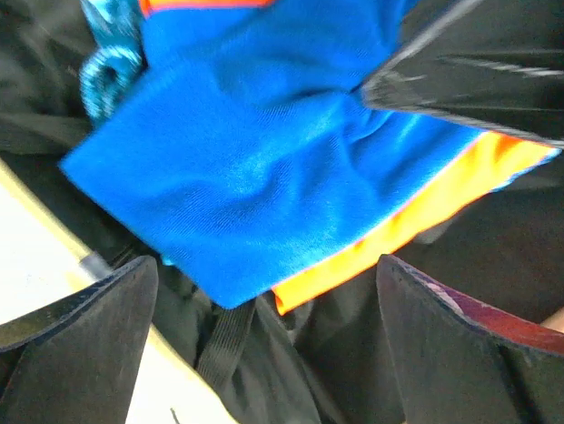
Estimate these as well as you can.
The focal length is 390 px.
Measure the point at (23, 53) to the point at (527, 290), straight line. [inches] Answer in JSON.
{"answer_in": 13.8}
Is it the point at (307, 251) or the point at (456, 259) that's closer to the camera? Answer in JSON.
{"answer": "point at (307, 251)"}
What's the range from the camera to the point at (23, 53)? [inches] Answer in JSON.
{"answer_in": 9.3}
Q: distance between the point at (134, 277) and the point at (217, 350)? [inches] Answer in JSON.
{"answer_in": 5.3}
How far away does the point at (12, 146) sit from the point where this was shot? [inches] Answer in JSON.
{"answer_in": 8.1}
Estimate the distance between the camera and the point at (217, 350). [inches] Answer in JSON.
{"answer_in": 9.5}
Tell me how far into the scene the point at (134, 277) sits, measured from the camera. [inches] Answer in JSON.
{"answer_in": 4.8}
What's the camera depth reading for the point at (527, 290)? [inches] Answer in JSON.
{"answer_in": 10.0}
